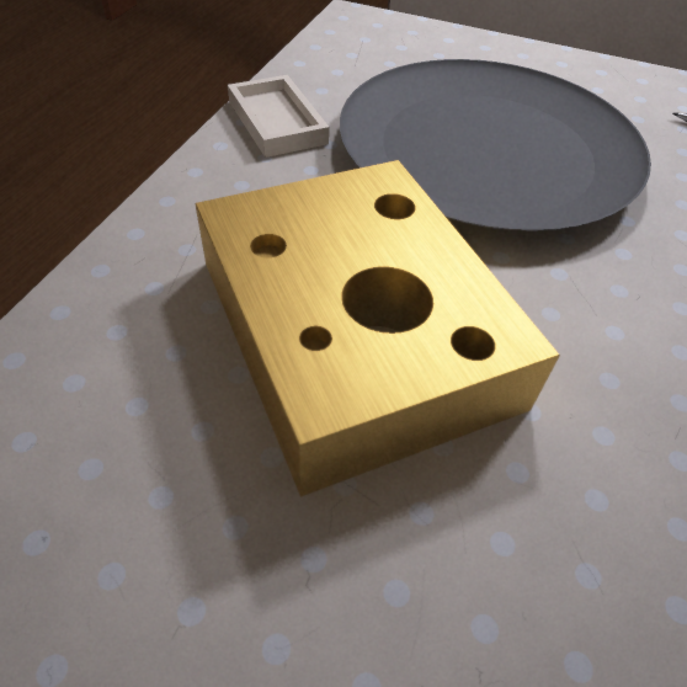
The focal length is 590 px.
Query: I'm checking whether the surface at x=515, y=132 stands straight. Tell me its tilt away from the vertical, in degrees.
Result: about 90°
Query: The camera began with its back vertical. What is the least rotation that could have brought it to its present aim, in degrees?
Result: about 50°
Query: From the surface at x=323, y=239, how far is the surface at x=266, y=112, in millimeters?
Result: about 220mm
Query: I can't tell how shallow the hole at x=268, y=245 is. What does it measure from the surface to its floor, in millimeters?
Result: about 9mm
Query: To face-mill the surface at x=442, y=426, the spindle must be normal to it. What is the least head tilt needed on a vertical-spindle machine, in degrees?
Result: about 90°
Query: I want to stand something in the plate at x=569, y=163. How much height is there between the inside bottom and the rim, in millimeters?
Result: about 16mm
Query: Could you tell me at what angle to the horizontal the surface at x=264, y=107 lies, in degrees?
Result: about 0°
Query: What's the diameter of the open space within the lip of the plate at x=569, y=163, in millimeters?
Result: about 239mm
